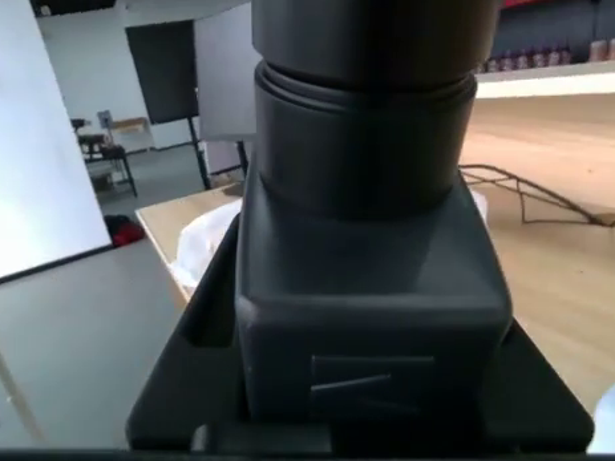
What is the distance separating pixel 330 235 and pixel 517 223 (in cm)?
55.0

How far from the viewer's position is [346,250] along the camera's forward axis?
0.07 meters

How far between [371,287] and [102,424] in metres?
1.91

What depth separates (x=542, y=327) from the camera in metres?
0.36

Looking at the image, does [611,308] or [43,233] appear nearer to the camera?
[611,308]

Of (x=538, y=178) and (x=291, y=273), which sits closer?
(x=291, y=273)

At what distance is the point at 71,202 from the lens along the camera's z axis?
115.93 inches

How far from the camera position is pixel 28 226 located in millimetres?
2840

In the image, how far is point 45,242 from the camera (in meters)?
2.92

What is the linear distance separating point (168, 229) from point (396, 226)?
2.551 feet

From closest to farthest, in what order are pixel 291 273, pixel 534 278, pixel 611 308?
pixel 291 273 → pixel 611 308 → pixel 534 278

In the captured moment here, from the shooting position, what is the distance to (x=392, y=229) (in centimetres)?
6.9

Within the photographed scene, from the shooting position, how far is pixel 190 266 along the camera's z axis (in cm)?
47.2

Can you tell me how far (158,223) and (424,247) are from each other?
2.749 ft

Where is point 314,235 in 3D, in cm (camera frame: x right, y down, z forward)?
(0.1, 0.1, 6.7)

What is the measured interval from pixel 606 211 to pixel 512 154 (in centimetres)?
14.9

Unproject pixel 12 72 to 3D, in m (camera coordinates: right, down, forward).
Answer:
(-1.803, -0.969, 2.631)

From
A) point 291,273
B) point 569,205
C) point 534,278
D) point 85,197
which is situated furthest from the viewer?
point 85,197

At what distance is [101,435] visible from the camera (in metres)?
1.59

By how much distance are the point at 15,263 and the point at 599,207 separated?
3.28 m

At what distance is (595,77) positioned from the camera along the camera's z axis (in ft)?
1.29

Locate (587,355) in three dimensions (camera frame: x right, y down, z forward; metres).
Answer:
(0.205, 0.091, 0.318)

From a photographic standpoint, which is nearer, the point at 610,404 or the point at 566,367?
the point at 610,404
